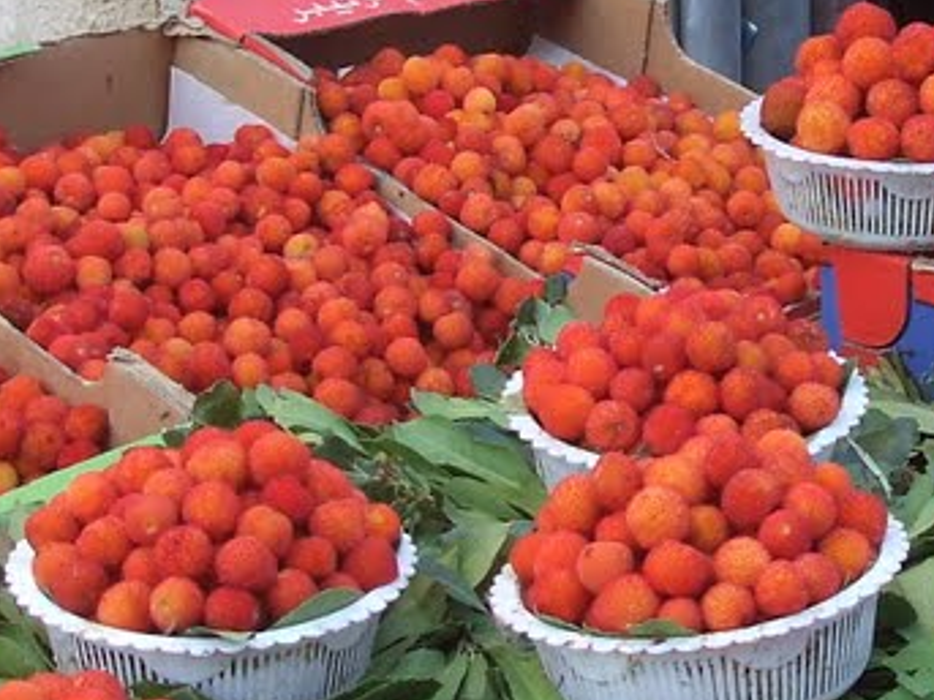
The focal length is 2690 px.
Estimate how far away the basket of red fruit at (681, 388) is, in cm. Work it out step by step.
Edges: (505, 408), (858, 369)
Real size ≈ 28.3 cm
Size in the image = sqrt((858 - 505)^2 + (408 - 369)^2) = 355 px
Distance = focal length * real size / size in the image = 2690 * 28.3 / 355 = 214.4 cm
